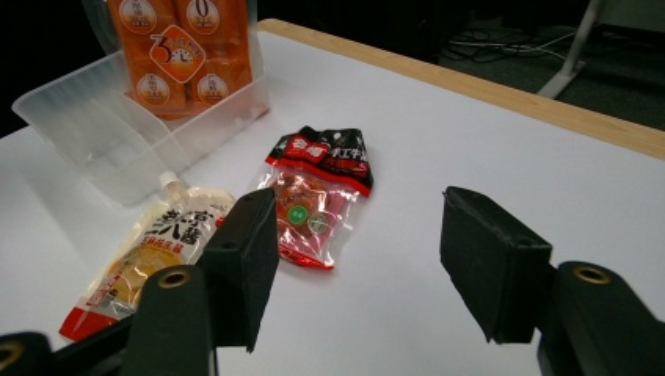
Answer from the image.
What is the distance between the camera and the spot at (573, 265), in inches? 2.6
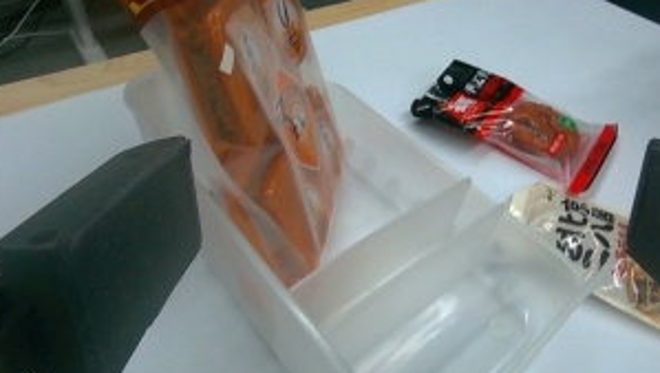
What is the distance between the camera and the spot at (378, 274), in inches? 10.2
